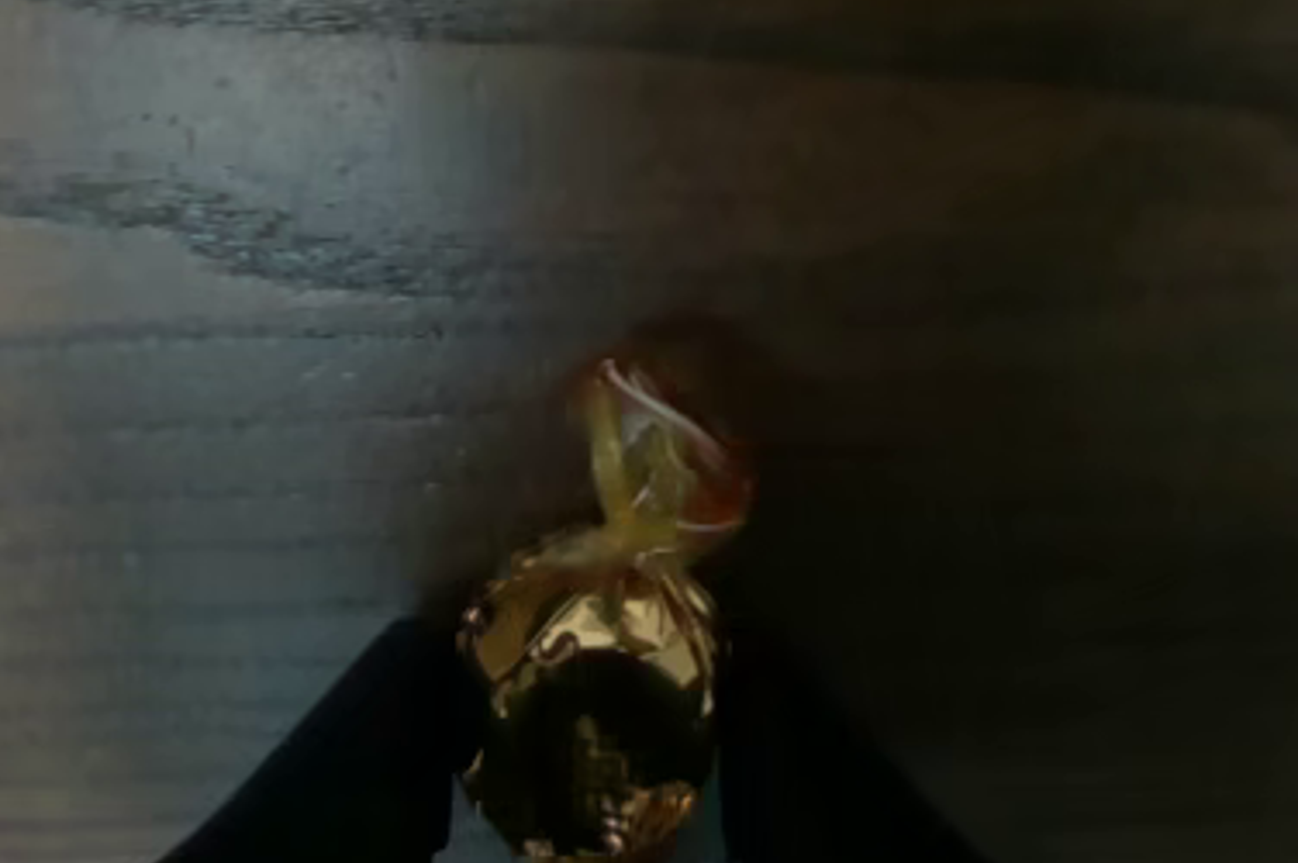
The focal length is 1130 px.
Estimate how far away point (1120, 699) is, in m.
0.096
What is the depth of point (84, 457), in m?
0.096
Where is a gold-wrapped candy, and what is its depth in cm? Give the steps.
Location: (588, 629)
Opposite edges: (478, 601), (714, 635)
Size in pixels = sqrt((714 - 478)^2 + (635 - 601)^2) = 238 px
Actual size: about 1.8 cm
Distance from the camera = focal length * actual size / size in pixels = 1130 * 1.8 / 238 = 8.5 cm
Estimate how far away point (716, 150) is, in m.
0.088
